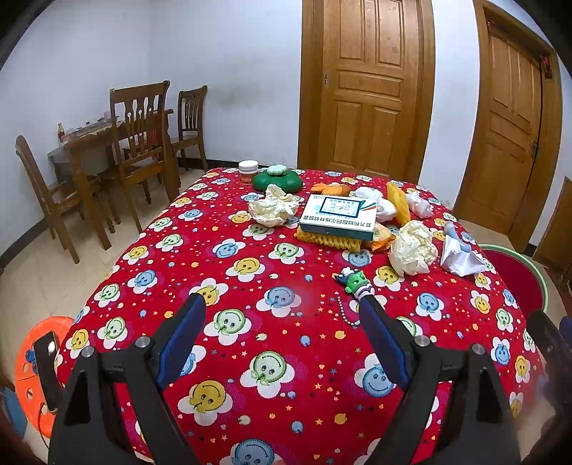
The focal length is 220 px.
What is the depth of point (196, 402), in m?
0.117
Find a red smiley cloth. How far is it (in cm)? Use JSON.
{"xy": [277, 383], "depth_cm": 13.6}
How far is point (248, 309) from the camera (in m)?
0.193
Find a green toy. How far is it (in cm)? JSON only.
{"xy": [286, 180], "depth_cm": 40.5}
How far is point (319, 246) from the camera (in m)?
0.271
